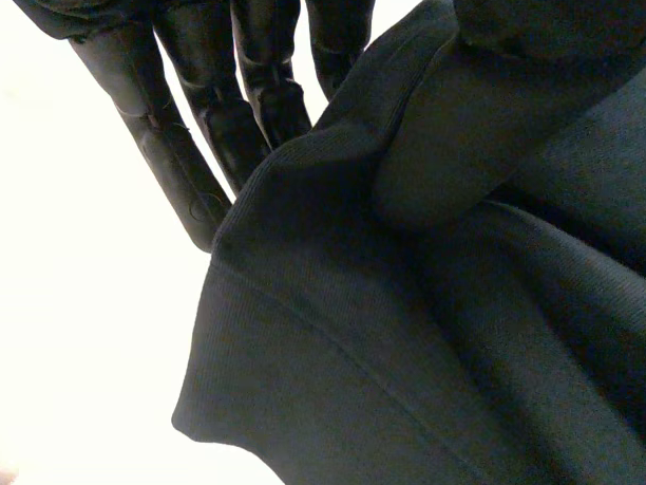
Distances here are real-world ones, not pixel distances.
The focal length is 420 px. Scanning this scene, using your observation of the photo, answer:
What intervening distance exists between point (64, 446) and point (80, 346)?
13.9 centimetres

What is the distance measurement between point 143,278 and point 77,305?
8.7cm

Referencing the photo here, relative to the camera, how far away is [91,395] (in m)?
0.565

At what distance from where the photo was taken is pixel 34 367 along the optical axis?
0.534m

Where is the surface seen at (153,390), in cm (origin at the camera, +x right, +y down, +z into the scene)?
(-23.5, 20.6, 57.3)

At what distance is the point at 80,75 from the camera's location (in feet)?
1.659

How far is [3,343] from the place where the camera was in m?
0.517

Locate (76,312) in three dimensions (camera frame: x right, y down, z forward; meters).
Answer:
(-0.325, 0.092, 0.543)

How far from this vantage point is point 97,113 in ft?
1.702

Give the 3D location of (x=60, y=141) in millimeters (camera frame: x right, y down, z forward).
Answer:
(-324, -125, 509)

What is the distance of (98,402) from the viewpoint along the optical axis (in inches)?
22.42

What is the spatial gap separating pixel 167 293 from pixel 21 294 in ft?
0.567

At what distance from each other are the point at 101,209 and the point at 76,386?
242 millimetres

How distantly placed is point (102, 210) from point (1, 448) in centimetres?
33.4

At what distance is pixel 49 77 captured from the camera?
0.494 metres

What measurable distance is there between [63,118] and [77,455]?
426 mm

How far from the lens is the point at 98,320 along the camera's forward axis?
1.821 ft

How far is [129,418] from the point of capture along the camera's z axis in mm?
542
